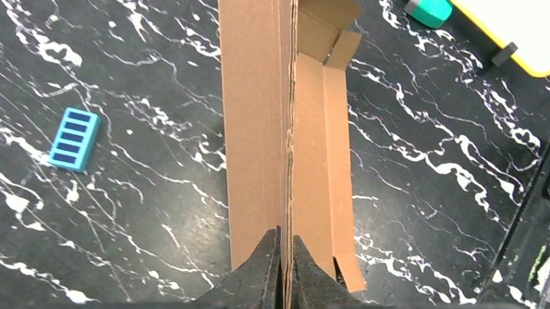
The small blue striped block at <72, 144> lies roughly 0.29 m from the fingertips.
